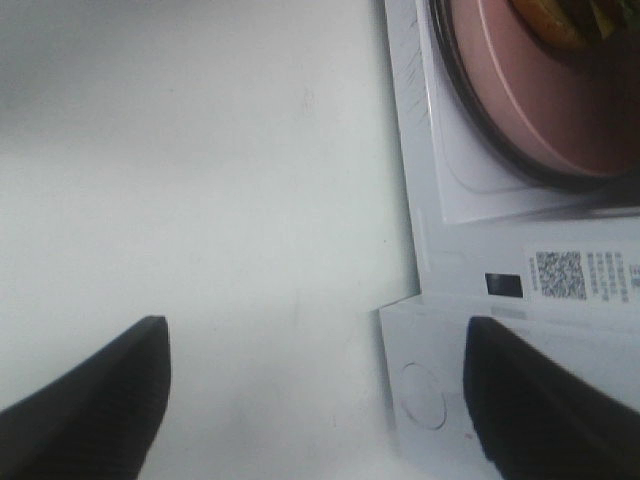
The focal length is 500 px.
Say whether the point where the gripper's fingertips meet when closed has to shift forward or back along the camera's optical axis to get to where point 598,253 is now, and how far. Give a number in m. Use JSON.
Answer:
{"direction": "forward", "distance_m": 0.064}

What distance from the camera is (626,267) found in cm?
17.7

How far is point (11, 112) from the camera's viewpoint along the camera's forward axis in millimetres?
226

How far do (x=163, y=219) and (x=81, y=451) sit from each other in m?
0.189

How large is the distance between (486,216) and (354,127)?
9.9 cm

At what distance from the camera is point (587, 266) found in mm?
189

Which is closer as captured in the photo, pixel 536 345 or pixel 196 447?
pixel 536 345

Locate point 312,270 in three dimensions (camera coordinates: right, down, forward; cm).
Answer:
(-0.5, 3.0, 29.9)

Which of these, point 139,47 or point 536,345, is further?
point 139,47

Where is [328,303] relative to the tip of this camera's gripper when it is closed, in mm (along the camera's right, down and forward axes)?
(5, 19, 183)

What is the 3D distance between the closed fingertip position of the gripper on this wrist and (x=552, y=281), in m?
0.125

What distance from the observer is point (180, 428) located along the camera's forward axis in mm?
254

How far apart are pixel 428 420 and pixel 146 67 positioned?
9.45 inches

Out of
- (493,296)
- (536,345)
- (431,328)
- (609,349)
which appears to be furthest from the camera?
(431,328)

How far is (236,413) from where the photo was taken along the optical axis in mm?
270

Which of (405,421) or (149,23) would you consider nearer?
(149,23)

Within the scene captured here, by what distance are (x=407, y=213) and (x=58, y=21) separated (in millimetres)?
226

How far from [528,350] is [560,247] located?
0.367 ft

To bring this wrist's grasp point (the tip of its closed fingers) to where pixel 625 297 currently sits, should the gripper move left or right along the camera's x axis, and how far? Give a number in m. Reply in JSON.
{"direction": "right", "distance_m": 0.107}

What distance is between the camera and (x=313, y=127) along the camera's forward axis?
1.001 ft

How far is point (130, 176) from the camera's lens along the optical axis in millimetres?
249

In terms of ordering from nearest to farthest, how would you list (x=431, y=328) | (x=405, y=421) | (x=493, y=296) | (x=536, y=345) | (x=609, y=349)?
1. (x=609, y=349)
2. (x=536, y=345)
3. (x=493, y=296)
4. (x=431, y=328)
5. (x=405, y=421)

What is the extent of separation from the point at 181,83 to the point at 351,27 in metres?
0.121

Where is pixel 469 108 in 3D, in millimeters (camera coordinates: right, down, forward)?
(88, -66, 295)

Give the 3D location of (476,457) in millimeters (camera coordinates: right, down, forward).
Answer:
(77, 116, 248)

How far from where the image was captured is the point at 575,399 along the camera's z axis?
83 millimetres

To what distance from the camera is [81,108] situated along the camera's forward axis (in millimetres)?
240
